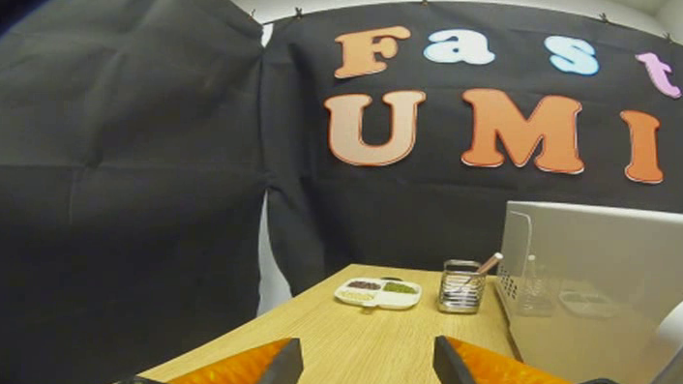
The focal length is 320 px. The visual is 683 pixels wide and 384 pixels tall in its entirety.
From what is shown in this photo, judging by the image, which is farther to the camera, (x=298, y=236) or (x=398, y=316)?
(x=298, y=236)

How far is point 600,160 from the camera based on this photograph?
69.3 centimetres

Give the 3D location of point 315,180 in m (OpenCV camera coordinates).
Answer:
(-0.090, -0.047, 1.077)

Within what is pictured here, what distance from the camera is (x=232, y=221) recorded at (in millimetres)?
993

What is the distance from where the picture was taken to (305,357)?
361 mm

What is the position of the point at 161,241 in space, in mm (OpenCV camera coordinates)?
(-494, 137, 731)

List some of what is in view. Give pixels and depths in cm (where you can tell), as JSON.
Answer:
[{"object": "small divided dish", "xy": [378, 291], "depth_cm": 61.9}, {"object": "wire holder", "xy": [460, 287]}, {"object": "open microwave door", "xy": [646, 284]}]

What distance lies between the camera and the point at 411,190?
0.935 meters

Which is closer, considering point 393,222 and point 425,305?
point 425,305

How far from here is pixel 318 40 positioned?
1.101m

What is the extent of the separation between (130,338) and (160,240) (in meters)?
0.318

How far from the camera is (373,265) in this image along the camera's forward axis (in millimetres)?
993

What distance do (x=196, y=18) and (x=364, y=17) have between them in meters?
0.629

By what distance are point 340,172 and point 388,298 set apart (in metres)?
0.557

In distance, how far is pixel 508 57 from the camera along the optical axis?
0.828 m

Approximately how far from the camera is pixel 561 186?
748 mm

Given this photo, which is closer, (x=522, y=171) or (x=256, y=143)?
(x=522, y=171)

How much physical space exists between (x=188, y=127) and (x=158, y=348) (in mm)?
737
